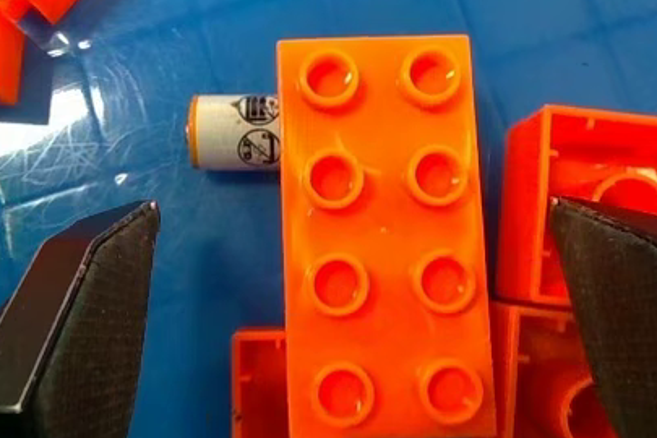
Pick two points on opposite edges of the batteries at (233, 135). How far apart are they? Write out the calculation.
True size ≈ 1.4 cm
Edges: (233, 94), (233, 171)
Apparent size = 171 − 94 = 77 px
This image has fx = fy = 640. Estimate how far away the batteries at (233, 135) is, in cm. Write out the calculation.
Distance = focal length × true size / apparent size = 640 × 1.4 / 77 = 11.6 cm
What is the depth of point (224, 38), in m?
0.129
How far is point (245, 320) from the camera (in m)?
0.117
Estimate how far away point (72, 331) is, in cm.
6.7
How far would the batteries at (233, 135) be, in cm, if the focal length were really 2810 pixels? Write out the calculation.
Distance = focal length × true size / apparent size = 2810 × 1.4 / 77 = 51.1 cm
